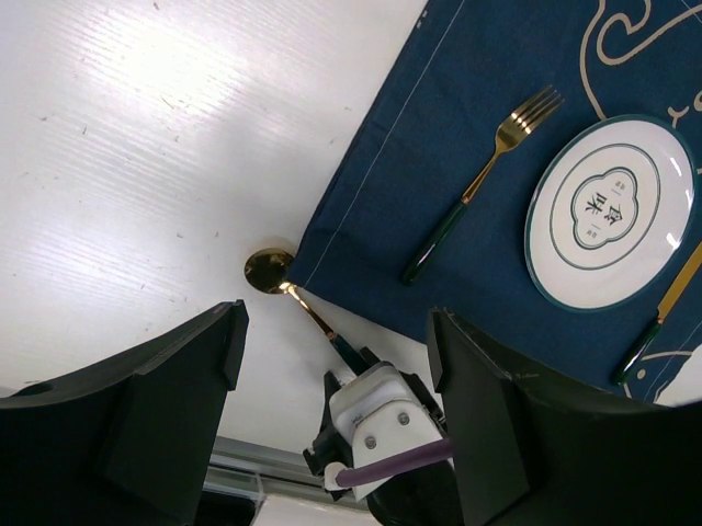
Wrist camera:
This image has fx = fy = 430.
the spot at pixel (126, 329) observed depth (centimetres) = 33
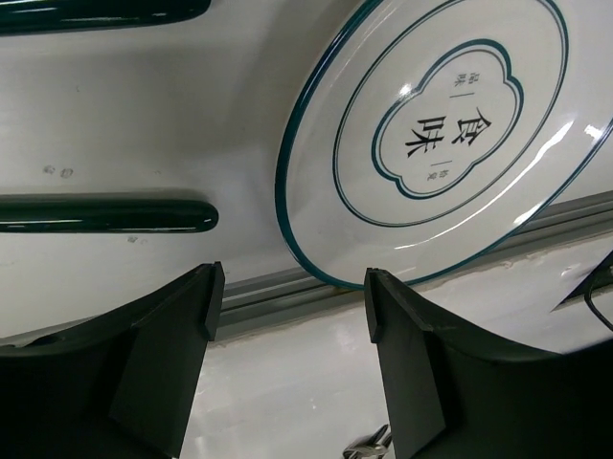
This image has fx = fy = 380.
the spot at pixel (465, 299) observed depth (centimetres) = 30
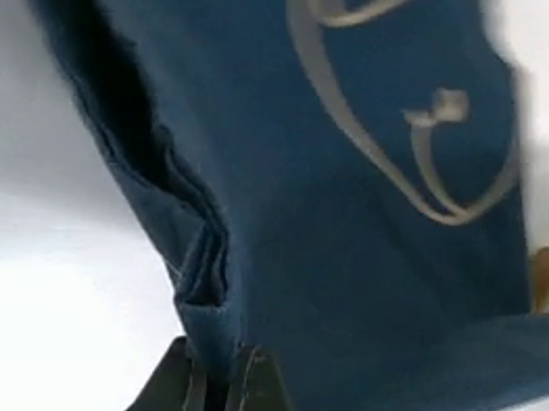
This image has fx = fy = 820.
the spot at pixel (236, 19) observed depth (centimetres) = 33
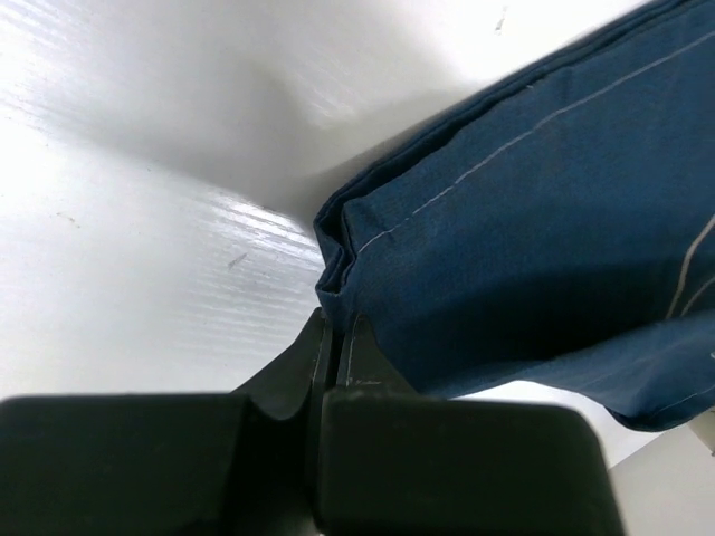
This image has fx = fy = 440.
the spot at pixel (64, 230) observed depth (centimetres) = 13
